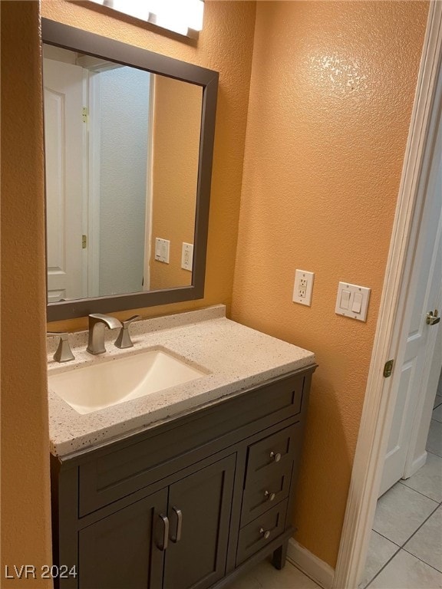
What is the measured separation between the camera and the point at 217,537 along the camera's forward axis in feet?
4.68

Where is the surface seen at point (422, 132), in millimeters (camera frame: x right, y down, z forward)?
(579, -467, 1285)

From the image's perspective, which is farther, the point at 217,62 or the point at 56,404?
the point at 217,62

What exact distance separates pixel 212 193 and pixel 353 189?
1.79 feet

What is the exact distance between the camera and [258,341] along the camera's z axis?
1663mm

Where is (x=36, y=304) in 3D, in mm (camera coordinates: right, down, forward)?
(-278, 16, 673)

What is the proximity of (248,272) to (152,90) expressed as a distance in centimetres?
78

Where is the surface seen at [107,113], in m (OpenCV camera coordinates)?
(-0.37, -0.58, 1.44)

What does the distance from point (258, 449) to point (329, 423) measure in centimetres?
33

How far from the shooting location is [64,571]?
1.03 meters

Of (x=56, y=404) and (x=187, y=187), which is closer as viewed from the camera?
(x=56, y=404)

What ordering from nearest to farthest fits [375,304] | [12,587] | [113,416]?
[12,587] < [113,416] < [375,304]

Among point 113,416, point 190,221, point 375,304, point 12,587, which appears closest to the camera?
point 12,587

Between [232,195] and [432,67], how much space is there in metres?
0.83

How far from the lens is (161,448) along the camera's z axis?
1.16 m

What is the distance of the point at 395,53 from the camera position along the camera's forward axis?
4.40 feet

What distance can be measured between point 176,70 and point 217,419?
115 cm

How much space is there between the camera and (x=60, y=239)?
1411mm

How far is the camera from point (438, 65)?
124cm

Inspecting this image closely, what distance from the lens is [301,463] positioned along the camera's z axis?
1765 millimetres

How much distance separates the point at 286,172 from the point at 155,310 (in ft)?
2.36

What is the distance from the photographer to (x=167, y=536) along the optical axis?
1229 millimetres
